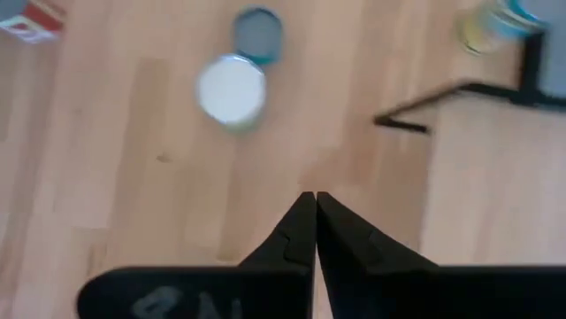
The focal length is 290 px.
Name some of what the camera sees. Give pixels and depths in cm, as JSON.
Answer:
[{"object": "shelf", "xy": [552, 69], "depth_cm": 40.1}]

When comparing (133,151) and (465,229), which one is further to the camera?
(133,151)

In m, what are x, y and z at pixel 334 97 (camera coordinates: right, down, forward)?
(0.071, -0.084, 0.390)

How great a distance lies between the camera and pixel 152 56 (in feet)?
1.215

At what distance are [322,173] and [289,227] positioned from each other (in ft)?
1.037

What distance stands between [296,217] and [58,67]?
1.387 feet

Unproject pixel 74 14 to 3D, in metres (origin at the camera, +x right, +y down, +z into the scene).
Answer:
(-0.266, -0.184, 0.363)

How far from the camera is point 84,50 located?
363mm

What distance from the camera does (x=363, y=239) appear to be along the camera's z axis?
0.068 metres

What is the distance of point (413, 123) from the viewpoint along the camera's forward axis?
0.397m

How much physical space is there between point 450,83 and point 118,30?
17.98 inches

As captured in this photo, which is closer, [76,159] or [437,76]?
[76,159]

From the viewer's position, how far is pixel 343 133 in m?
0.390

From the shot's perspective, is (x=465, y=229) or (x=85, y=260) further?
(x=85, y=260)

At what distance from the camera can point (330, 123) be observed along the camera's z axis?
0.389m

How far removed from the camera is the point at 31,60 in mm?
358

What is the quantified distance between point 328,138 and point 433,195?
0.168 metres

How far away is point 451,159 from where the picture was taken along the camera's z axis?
0.816 ft
